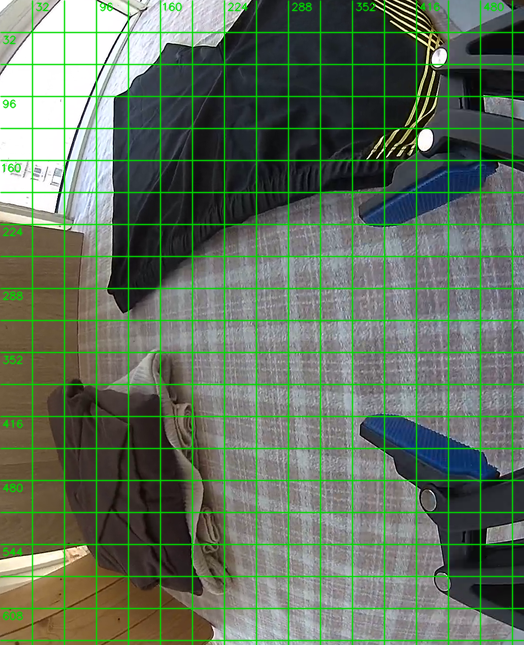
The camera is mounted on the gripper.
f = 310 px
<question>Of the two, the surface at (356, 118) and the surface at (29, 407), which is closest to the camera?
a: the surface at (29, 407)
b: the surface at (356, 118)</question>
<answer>b</answer>
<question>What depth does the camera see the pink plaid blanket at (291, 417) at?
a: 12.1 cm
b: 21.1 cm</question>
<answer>b</answer>
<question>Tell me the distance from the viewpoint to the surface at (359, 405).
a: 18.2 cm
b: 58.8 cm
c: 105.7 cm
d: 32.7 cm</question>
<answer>a</answer>
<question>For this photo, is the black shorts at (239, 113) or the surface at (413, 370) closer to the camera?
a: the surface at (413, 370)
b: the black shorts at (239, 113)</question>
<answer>a</answer>
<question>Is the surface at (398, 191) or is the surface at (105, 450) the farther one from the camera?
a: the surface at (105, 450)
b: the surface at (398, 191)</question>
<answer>a</answer>
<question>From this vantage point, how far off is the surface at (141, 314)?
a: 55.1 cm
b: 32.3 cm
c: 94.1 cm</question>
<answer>b</answer>
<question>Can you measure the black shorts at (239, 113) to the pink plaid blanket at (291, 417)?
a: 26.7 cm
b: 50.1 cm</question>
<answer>a</answer>
